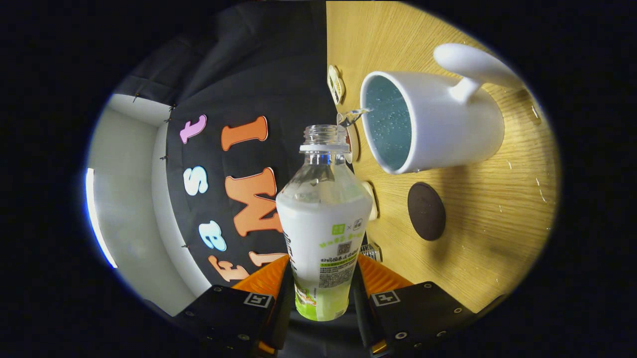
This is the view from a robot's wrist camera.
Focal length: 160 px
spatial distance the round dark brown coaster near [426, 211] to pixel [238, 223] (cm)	83
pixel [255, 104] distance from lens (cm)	74
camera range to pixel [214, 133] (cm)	76
